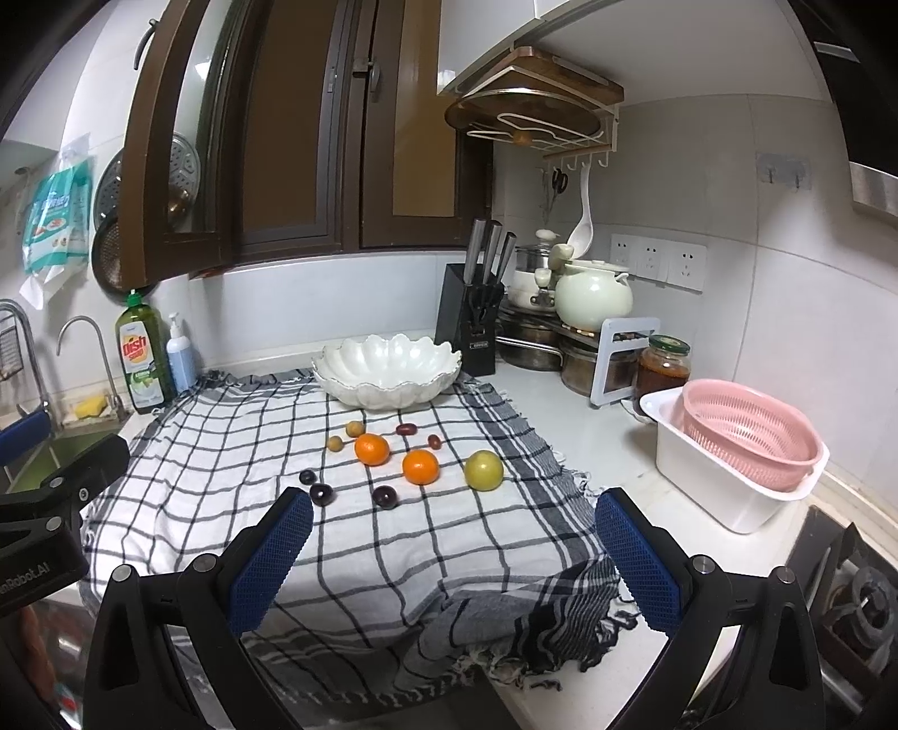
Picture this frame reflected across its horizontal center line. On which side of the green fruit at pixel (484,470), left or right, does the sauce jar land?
right
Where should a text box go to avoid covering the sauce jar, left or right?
left
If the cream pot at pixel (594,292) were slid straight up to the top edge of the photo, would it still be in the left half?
no
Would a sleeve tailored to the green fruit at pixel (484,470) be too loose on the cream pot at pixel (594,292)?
no
